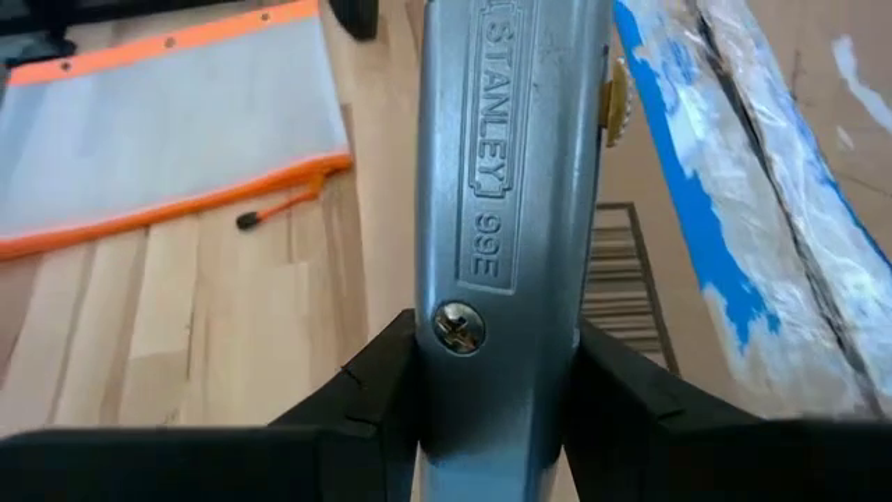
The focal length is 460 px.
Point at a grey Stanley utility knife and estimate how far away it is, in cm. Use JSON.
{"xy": [509, 181], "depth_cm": 7.1}
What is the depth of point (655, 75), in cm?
22.2
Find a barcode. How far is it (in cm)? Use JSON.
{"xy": [623, 285], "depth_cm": 17.5}
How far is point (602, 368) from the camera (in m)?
0.075
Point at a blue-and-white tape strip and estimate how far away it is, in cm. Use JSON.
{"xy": [754, 181], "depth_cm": 19.0}
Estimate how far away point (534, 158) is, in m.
0.069
